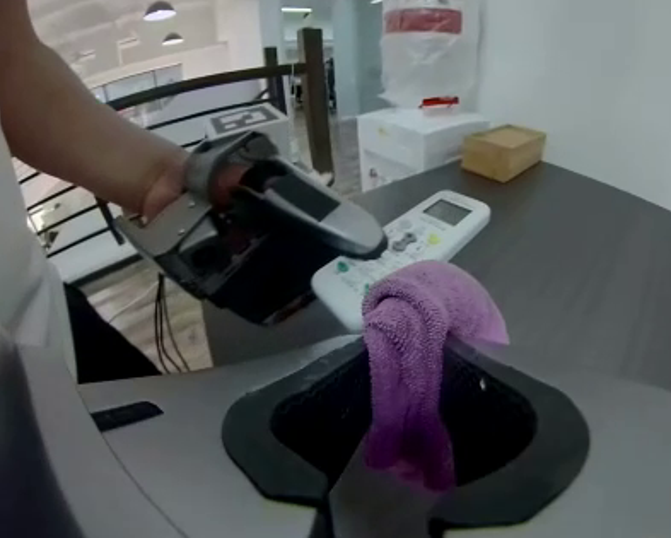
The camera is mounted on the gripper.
The cloth at (417, 357) or point (272, 77), which one's closer?
Answer:
the cloth at (417, 357)
Checking: how far is point (506, 181) from my camera right now?
Answer:
43.6 cm
please estimate depth for point (525, 159)
Answer:
44.0 cm
How much deeper does point (338, 241) sit in the image than point (455, 376)?
Answer:
5.2 cm
Checking: how far is point (344, 222) from my camera right now?
Answer:
14.3 cm
